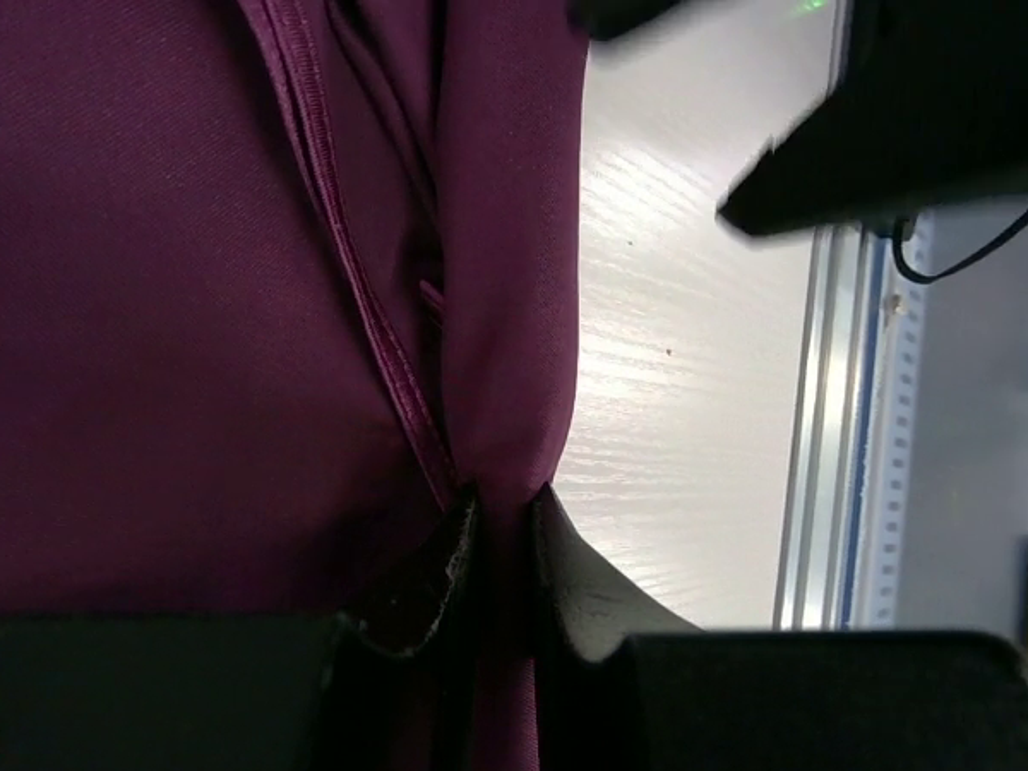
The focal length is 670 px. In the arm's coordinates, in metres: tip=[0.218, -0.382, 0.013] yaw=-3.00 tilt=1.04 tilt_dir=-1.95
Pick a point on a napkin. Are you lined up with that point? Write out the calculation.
Napkin: at (156, 309)
Spot straight below the gripper: (479, 494)
Offset right in the picture ≈ -0.067 m
Offset up in the picture ≈ 0.037 m
Picture right, in the arm's axes = (cos(yaw), sin(yaw)) = (cos(-3.00), sin(-3.00)) = (-0.990, -0.141)
Picture up, in the arm's axes = (-sin(yaw), cos(yaw)) = (0.141, -0.990)
Move = offset right * picture right + offset up * picture up = -0.067 * (-0.990, -0.141) + 0.037 * (0.141, -0.990) = (0.072, -0.027) m
Target = tip + move = (0.218, -0.382) + (0.072, -0.027) = (0.290, -0.409) m
Distance to move = sqrt(0.072^2 + (-0.027)^2) = 0.077 m
Lined up (within 0.02 m)? 0.077 >= 0.02, so no
